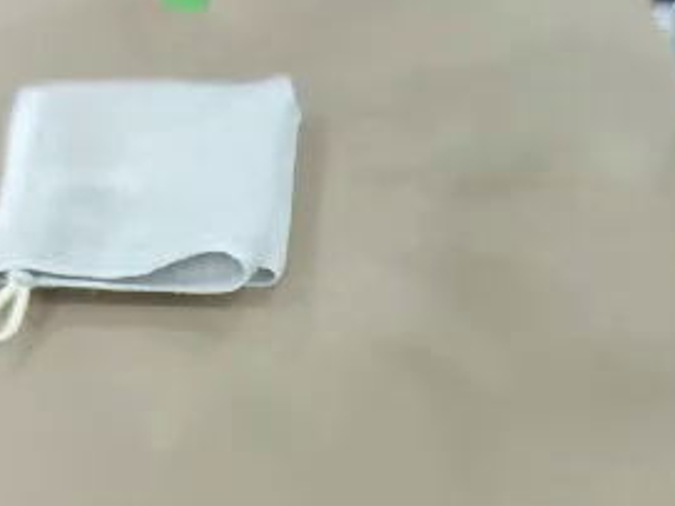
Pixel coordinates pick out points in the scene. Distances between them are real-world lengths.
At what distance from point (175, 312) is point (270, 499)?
0.13 meters

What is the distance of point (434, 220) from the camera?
1.801 ft

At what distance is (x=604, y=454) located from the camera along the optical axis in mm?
435

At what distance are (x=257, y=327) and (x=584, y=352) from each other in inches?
7.05

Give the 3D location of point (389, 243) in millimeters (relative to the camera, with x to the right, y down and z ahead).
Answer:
(31, -6, 534)

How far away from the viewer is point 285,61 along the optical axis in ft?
2.18

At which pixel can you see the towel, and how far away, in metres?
(140, 188), 0.567 metres

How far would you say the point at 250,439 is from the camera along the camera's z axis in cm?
44.0

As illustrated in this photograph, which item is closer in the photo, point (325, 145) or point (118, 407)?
point (118, 407)

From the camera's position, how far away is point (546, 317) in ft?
1.63

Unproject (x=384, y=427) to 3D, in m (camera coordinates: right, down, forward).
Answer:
(0.024, 0.087, 0.446)

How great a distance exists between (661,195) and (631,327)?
0.12 m

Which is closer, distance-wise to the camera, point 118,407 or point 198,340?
point 118,407

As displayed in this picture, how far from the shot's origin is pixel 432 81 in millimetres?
649

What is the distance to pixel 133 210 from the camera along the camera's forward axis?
21.77 inches

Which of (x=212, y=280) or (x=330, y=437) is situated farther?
(x=212, y=280)

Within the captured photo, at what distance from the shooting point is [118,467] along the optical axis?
42.7 centimetres

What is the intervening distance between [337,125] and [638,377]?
263mm
